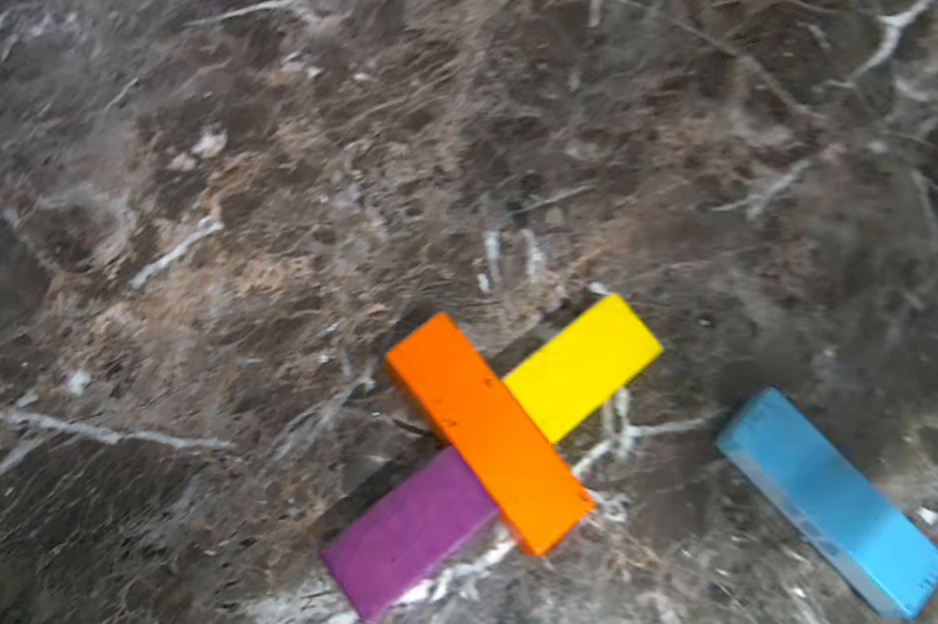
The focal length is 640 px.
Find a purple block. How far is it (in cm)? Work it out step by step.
Pixel: (408, 532)
Endpoints: (342, 590), (477, 476)
Size in the image = sqrt((477 - 342)^2 + (590 - 476)^2) = 177 px
Real size ≈ 5.9 cm
Depth = focal length * real size / size in the image = 640 * 5.9 / 177 = 21.3 cm
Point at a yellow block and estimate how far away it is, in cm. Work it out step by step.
Pixel: (583, 368)
Endpoints: (527, 413), (639, 319)
Size in the image = sqrt((639 - 527)^2 + (413 - 319)^2) = 146 px
Real size ≈ 5.9 cm
Depth = focal length * real size / size in the image = 640 * 5.9 / 146 = 25.9 cm
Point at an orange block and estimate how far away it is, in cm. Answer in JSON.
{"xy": [489, 432], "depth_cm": 23.6}
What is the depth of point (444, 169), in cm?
28.6
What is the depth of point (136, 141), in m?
0.274
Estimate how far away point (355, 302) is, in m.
0.262
